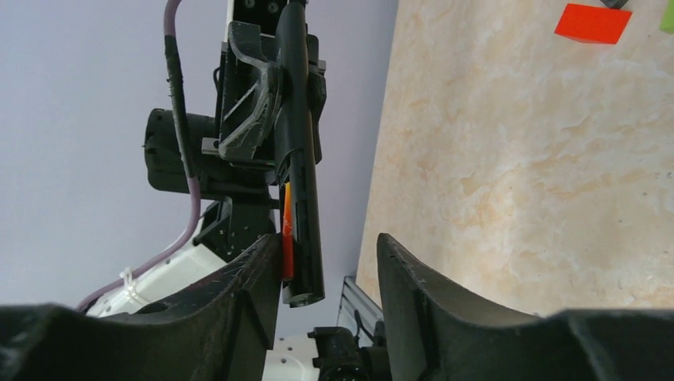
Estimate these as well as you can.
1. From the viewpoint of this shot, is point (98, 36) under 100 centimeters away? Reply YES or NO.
YES
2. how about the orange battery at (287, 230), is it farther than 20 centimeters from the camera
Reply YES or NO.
NO
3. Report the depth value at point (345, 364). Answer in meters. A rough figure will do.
0.45
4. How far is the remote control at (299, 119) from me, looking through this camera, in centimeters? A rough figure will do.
15
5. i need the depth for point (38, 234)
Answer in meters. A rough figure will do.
0.64
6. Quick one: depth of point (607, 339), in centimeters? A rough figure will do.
3
